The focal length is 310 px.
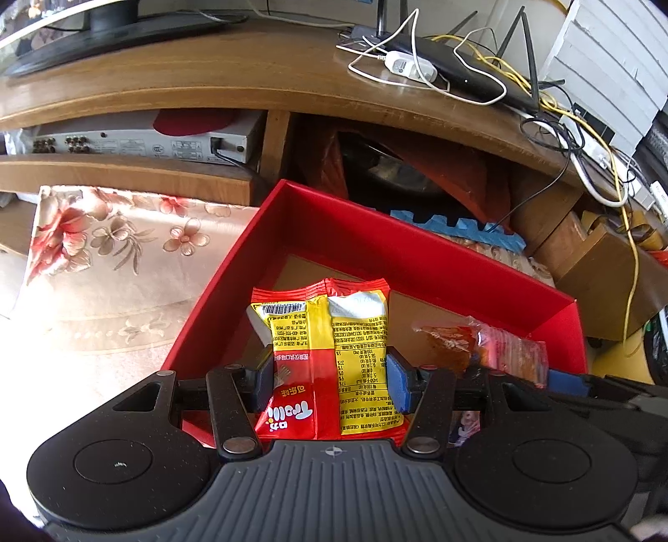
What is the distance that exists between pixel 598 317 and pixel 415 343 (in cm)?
45.8

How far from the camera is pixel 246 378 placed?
0.337ft

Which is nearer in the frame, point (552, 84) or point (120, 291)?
point (120, 291)

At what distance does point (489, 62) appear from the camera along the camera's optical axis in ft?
1.182

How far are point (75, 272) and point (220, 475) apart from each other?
26.7 cm

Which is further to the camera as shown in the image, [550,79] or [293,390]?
[550,79]

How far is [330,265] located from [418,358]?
108 millimetres

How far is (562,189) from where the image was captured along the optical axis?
35.8cm

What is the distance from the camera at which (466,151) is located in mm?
366

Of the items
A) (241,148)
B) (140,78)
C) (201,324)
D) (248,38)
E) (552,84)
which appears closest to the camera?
(201,324)

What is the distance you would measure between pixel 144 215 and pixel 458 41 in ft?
1.663

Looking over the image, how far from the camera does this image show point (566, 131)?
287 millimetres

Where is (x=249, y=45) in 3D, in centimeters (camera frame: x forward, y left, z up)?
(27.5, 9.7, 27.3)

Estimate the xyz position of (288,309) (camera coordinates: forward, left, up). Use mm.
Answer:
(146, 21, -13)

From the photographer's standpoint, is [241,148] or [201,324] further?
[241,148]

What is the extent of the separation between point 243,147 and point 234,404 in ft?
0.851

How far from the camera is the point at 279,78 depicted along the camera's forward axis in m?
0.212

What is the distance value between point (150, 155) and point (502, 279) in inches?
13.80

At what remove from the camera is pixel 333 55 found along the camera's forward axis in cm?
28.7

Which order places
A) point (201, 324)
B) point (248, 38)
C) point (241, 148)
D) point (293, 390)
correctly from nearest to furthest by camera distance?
1. point (293, 390)
2. point (201, 324)
3. point (241, 148)
4. point (248, 38)

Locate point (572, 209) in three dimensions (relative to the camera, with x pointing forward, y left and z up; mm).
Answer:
(372, -371, 112)

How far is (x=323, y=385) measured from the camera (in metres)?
0.130

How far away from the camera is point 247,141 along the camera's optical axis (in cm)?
26.7
